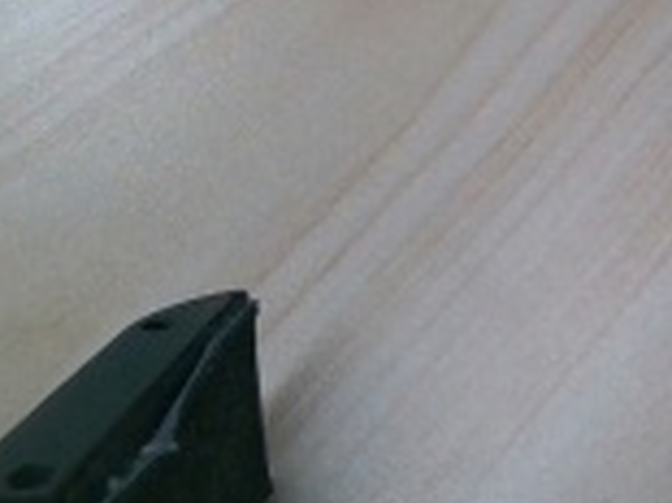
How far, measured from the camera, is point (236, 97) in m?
0.14

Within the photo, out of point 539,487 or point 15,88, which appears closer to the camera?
point 539,487

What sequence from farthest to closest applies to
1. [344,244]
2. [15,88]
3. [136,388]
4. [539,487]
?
[15,88]
[344,244]
[539,487]
[136,388]

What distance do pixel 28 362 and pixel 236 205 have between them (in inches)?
1.22

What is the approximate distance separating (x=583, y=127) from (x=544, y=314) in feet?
0.10

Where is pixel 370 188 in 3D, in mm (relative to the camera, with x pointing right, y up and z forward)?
(5, 8, 125)

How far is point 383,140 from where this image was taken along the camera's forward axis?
0.422 ft

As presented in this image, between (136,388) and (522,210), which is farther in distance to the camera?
(522,210)

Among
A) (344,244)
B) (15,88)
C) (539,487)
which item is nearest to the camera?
(539,487)

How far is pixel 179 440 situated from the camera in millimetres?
76

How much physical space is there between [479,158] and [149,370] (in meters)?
0.06

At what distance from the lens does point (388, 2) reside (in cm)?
14.2

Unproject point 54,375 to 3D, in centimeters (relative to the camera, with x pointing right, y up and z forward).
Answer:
(-3.2, -1.5, 11.9)

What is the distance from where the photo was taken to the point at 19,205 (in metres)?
0.13

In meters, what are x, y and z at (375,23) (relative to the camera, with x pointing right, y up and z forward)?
(0.006, 0.033, 0.140)

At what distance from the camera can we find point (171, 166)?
132 millimetres

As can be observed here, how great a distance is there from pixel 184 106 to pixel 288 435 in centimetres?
5.2

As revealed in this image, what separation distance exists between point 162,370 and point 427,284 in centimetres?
4.6

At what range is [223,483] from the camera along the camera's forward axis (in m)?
0.08

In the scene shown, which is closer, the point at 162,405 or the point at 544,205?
the point at 162,405

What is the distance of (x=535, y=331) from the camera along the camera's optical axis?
0.11 m

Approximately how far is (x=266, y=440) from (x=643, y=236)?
0.05m

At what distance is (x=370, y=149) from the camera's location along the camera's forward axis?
0.421 ft
